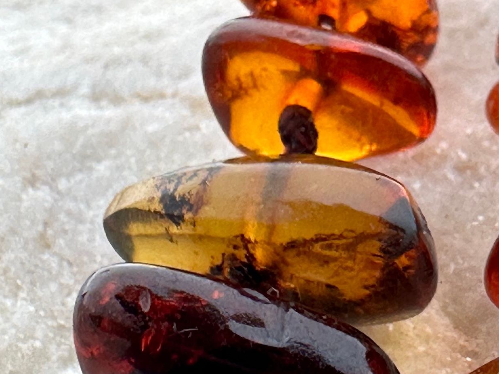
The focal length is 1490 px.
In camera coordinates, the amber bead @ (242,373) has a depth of 3 inches.
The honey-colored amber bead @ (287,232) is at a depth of 3 inches.
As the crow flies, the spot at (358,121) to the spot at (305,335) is 1 inch.
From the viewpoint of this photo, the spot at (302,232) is 3 inches away.
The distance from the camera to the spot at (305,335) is 3 inches.
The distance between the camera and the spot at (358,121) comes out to 4 inches.
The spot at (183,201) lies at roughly 3 inches from the camera.
